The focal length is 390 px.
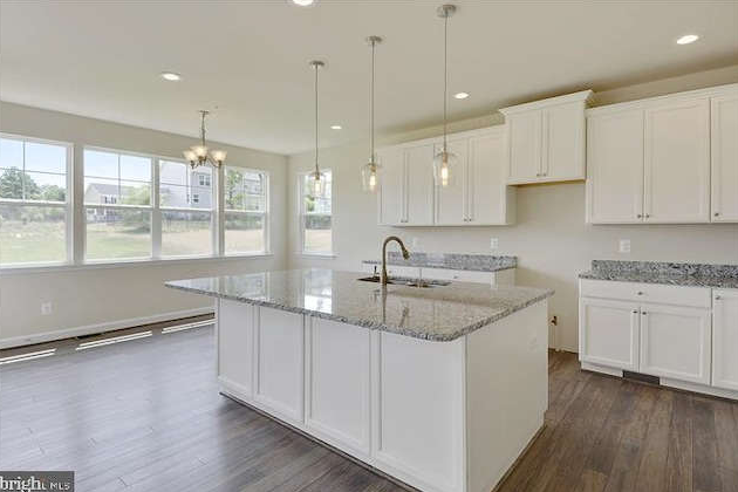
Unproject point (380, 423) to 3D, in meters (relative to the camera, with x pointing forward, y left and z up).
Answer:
(2.02, -0.06, -0.91)

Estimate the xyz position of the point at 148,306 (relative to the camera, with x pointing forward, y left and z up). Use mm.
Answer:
(5268, 2970, -812)

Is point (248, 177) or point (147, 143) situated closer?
point (147, 143)

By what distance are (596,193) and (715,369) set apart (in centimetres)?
162

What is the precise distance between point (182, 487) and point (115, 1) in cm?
272

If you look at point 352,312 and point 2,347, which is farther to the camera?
point 2,347

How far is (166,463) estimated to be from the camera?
215 centimetres

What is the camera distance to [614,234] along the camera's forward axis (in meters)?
3.77

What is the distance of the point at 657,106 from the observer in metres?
3.28

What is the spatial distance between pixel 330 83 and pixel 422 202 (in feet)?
6.10

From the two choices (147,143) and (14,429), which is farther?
(147,143)

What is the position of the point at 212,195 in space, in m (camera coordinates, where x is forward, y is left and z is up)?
(6.00, 2.39, 0.78)

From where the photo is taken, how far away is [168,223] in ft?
18.0

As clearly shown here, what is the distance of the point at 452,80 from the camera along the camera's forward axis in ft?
11.4

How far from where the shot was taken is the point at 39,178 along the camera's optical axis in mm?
4402

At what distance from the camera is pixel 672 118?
10.6ft

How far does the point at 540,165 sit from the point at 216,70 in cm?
305

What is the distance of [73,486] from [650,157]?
4.51 metres

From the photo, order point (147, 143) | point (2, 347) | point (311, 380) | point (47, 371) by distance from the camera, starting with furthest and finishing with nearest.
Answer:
point (147, 143), point (2, 347), point (47, 371), point (311, 380)

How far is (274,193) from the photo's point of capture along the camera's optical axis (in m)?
6.82

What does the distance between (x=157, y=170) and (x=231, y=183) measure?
1.13 meters

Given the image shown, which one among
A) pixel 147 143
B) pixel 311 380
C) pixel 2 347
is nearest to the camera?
pixel 311 380

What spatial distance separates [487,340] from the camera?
188 cm
